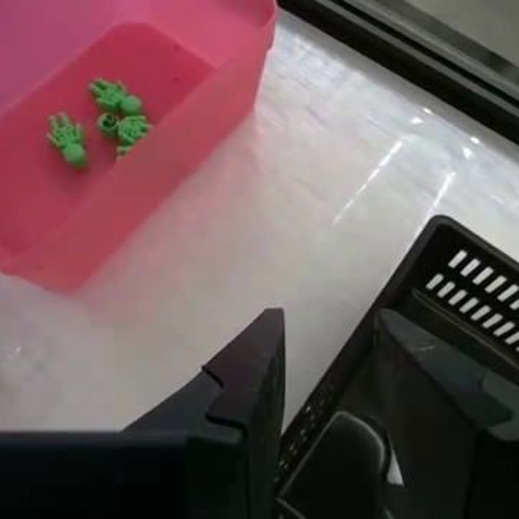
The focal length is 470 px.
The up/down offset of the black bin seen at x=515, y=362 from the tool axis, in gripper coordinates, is 8.0 cm down.
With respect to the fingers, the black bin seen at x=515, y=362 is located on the right.
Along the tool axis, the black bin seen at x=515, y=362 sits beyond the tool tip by 11.0 cm.
